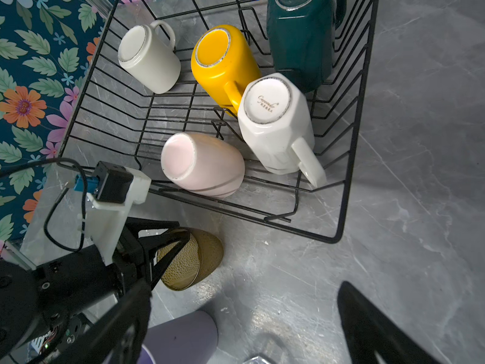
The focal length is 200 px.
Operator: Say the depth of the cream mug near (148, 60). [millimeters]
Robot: 355mm
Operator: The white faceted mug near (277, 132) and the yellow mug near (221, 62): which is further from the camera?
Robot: the yellow mug
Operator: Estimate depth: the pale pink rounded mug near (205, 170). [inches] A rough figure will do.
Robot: 9in
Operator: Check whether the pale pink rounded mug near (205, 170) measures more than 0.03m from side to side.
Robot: yes
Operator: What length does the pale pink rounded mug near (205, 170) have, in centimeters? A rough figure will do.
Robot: 12cm
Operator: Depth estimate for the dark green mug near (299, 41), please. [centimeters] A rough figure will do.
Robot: 22cm
